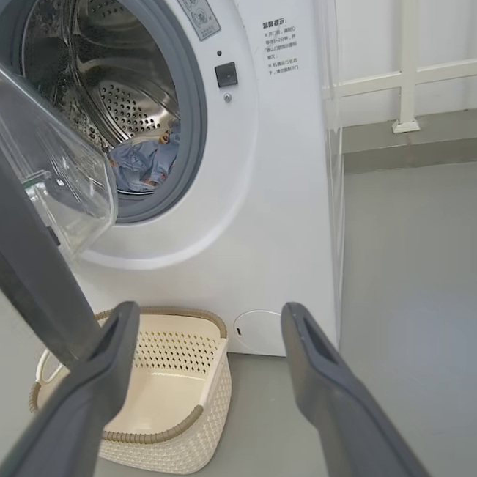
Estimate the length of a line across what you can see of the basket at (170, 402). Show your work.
Actual size ~ 22.3 cm
Endpoints: (150, 470), (200, 310)
Apparent size = sqrt((200 - 150)**2 + (470 - 310)**2) = 168 px
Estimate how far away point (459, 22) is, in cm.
91.2
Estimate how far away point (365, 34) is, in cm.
96.0
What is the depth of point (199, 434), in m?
0.42
